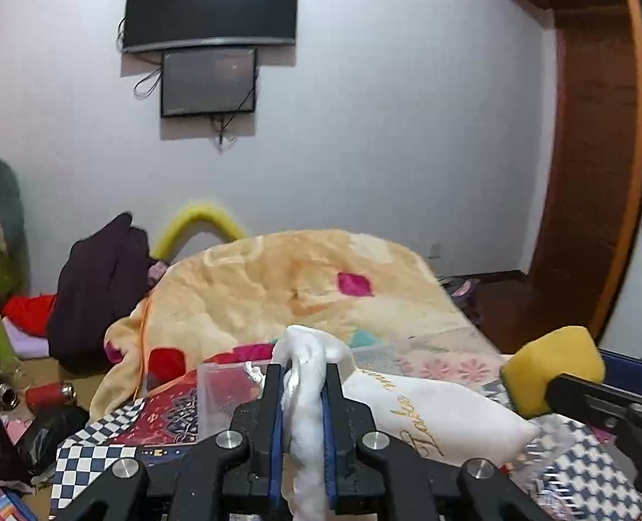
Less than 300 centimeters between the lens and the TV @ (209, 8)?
Yep
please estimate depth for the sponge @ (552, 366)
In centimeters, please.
12.9 centimeters
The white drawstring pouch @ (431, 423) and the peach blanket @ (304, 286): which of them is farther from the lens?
The peach blanket
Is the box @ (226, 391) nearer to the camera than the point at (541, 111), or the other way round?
The box @ (226, 391)
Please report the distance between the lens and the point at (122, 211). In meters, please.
1.341 meters
